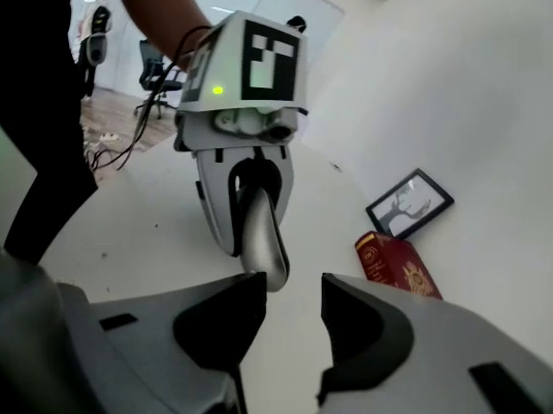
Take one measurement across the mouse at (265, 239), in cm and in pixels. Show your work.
Physical size ≈ 3.6 cm
Edges: (242, 246), (281, 236)
Size in pixels = √((281 - 242)² + (246 - 236)²) = 40 px
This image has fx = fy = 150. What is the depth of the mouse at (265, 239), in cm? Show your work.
Distance = focal length · physical size / size in pixels = 150 · 3.6 / 40 = 13.5 cm
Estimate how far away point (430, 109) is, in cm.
37.7
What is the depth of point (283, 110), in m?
0.12
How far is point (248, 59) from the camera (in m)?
0.08
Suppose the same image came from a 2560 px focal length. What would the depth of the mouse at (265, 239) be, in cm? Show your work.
Distance = focal length · physical size / size in pixels = 2560 · 3.6 / 40 = 230.4 cm
